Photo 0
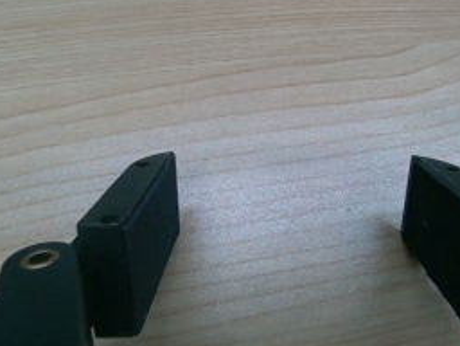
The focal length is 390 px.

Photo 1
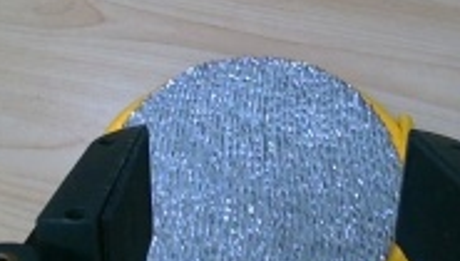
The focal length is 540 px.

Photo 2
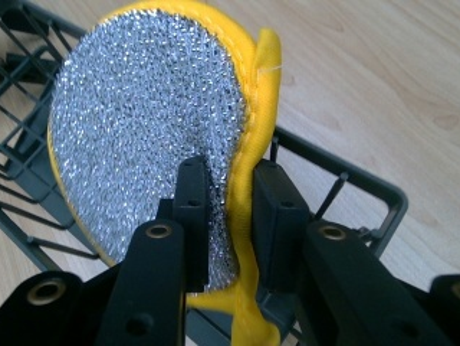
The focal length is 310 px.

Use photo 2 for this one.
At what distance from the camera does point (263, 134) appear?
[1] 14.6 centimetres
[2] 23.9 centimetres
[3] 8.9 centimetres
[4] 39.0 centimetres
3
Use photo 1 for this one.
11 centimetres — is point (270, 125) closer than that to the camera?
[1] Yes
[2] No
2
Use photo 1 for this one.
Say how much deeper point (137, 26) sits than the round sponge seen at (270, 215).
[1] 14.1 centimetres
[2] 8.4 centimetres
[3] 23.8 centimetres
2
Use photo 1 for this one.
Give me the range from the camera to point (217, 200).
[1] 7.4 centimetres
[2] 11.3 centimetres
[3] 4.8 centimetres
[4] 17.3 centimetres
4
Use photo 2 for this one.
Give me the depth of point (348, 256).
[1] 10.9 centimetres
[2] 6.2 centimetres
2
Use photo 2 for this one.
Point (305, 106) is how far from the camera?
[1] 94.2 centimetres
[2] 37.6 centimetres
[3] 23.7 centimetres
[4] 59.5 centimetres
3
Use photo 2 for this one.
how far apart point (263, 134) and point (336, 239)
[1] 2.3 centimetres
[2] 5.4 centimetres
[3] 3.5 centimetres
3
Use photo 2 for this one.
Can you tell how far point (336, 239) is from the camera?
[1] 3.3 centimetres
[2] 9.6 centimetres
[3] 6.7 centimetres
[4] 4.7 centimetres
3
